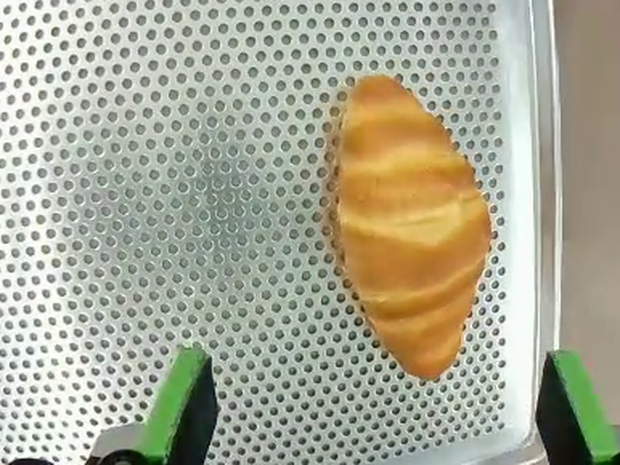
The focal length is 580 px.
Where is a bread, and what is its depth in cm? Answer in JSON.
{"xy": [415, 228], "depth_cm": 23.7}
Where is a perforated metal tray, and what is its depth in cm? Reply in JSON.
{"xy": [97, 113], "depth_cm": 23.8}
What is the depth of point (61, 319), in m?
0.246
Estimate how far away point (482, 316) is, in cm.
30.8
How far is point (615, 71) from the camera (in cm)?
31.2
